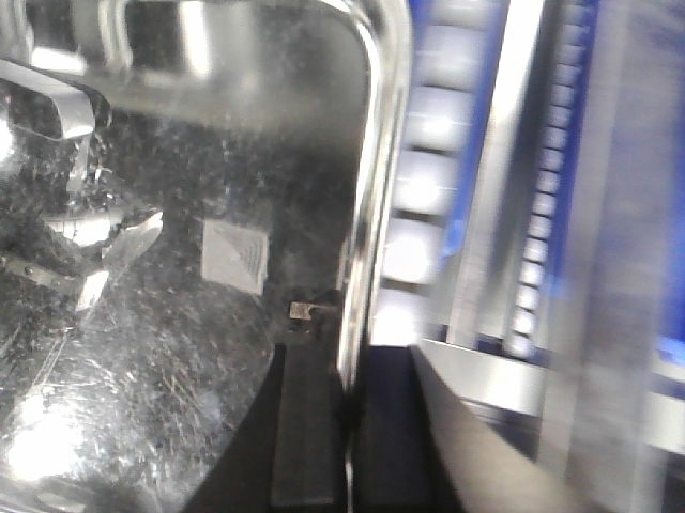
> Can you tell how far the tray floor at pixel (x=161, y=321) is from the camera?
18.8 cm
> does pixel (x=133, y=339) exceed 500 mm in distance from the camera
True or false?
false
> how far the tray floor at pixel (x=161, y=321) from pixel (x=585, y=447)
17.5 cm
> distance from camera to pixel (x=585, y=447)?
21.7 cm
